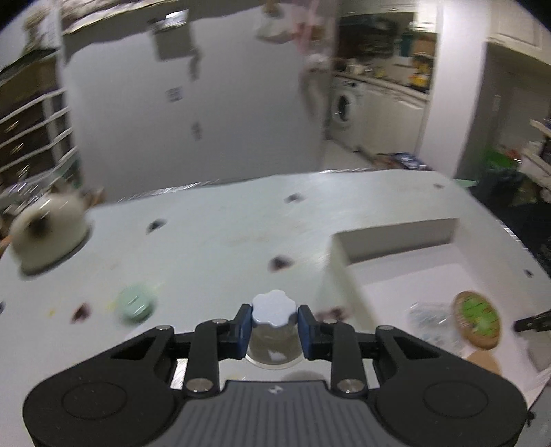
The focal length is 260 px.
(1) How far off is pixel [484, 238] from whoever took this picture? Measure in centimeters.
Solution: 42.6
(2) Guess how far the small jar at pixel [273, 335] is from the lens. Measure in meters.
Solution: 0.136
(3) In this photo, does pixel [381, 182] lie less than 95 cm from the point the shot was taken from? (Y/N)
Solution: Y
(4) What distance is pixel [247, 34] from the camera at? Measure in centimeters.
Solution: 72.9
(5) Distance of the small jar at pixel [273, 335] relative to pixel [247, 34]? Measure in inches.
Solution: 42.2
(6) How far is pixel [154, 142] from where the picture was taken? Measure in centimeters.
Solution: 92.6
